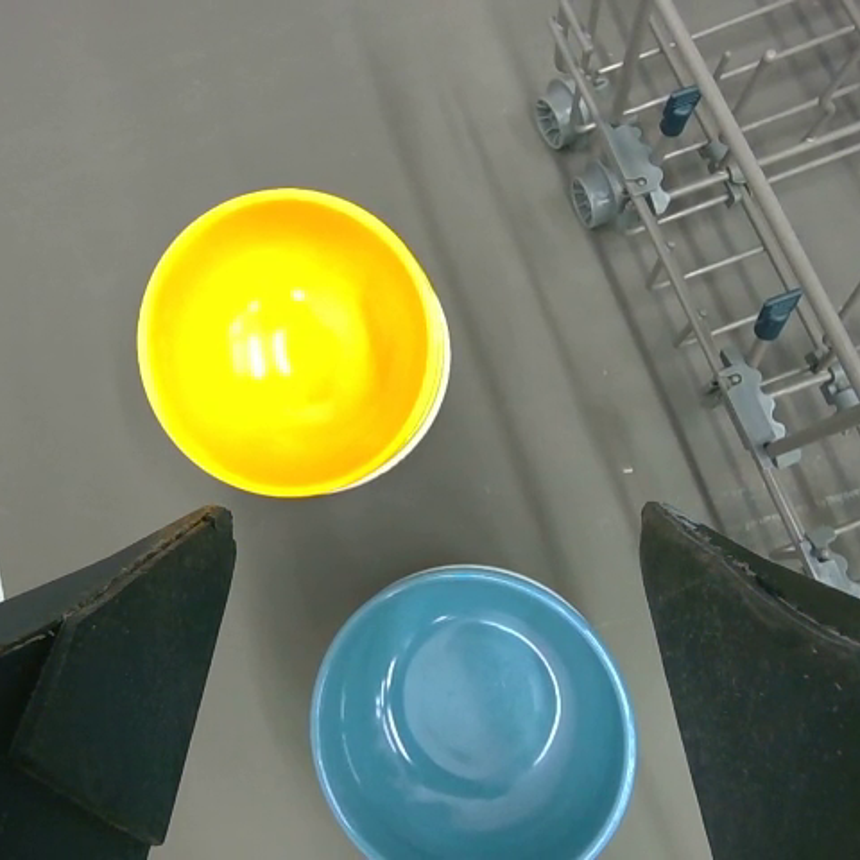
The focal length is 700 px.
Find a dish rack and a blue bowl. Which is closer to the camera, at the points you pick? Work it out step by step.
Dish rack: at (842, 348), depth: about 18.1 cm
Blue bowl: at (473, 721), depth: about 28.4 cm
Compare the depths: 18.1 < 28.4
Closer to the camera: dish rack
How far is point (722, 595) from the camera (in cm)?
10.5
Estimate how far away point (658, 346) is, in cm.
34.4
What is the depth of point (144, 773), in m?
0.10
